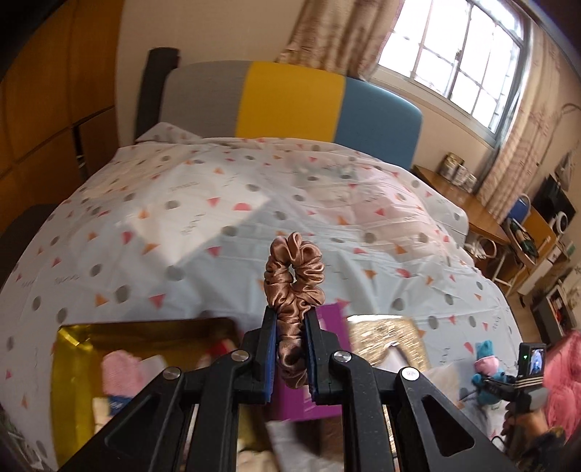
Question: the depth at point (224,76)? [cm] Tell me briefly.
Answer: Point (224,76) is at a depth of 64.0cm.

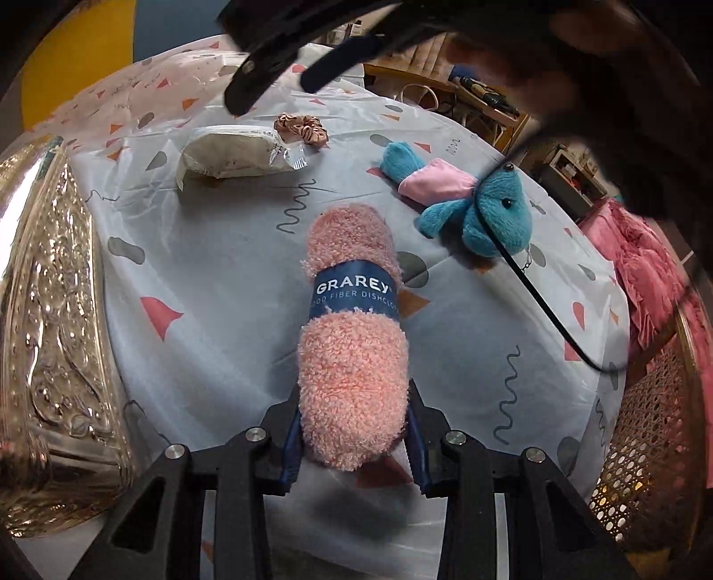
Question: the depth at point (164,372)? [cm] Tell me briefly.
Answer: Point (164,372) is at a depth of 11.0cm.

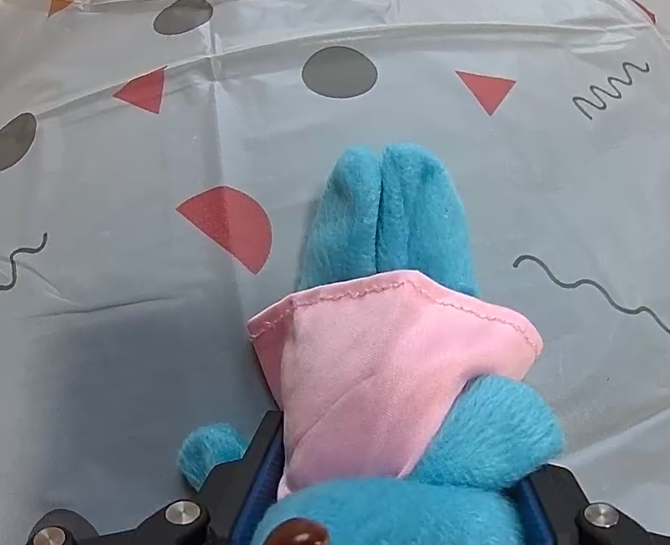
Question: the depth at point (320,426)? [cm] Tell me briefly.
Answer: Point (320,426) is at a depth of 9.7cm.

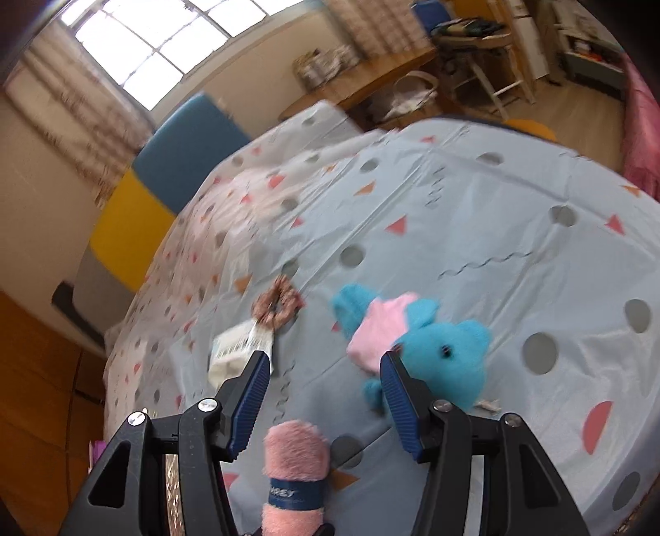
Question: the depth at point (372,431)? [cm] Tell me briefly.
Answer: Point (372,431) is at a depth of 17.3cm.

